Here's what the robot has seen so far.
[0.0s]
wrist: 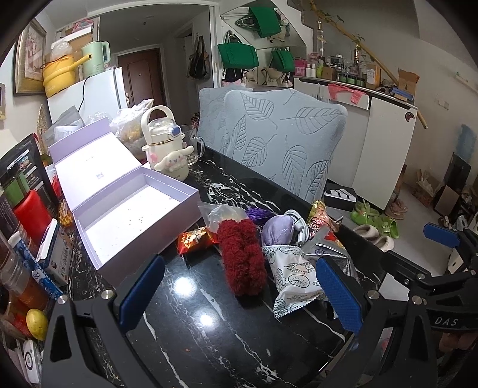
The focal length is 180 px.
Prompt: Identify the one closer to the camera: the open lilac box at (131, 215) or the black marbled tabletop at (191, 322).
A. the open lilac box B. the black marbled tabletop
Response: B. the black marbled tabletop

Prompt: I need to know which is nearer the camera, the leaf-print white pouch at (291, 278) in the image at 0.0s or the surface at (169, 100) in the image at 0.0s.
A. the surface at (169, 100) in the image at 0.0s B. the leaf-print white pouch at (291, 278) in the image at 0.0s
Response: B. the leaf-print white pouch at (291, 278) in the image at 0.0s

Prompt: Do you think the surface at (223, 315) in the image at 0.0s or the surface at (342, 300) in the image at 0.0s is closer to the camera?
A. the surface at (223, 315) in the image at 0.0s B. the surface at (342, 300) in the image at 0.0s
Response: B. the surface at (342, 300) in the image at 0.0s

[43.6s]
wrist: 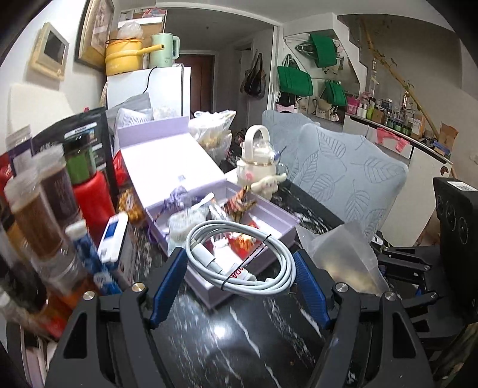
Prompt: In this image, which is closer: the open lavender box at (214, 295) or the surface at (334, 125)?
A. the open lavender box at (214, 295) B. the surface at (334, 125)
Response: A. the open lavender box at (214, 295)

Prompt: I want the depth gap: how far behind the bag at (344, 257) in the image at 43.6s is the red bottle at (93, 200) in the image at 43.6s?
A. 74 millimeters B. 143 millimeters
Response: B. 143 millimeters

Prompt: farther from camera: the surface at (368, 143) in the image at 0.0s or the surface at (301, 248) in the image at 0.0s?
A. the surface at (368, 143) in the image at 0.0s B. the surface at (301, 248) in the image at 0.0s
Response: A. the surface at (368, 143) in the image at 0.0s

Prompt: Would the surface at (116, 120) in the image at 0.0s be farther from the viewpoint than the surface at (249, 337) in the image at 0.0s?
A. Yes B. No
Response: A. Yes

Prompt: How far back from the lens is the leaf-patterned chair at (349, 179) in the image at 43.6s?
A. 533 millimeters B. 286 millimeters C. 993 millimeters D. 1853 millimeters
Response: A. 533 millimeters

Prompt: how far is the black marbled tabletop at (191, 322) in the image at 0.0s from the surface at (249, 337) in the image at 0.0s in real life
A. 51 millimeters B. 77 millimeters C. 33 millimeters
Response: B. 77 millimeters

